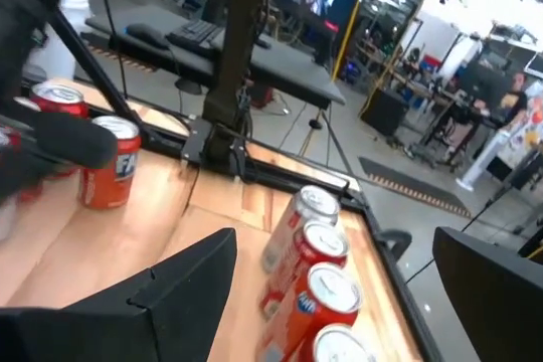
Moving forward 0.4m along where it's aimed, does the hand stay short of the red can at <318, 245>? no
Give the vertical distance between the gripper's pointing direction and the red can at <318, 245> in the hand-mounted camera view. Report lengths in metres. 0.122 down
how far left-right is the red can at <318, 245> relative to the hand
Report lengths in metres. 0.001 to the left
